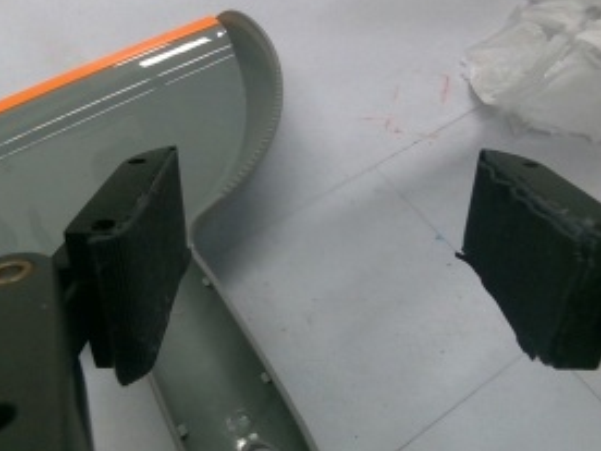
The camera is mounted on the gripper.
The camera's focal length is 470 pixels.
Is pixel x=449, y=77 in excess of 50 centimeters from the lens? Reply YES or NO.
NO
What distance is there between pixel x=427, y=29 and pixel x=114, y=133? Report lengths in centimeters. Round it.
17 centimeters
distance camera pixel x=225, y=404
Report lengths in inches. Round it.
5 inches
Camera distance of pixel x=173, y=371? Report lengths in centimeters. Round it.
13 centimeters
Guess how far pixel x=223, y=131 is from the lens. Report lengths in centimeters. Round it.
22 centimeters
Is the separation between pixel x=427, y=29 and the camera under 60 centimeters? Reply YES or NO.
YES
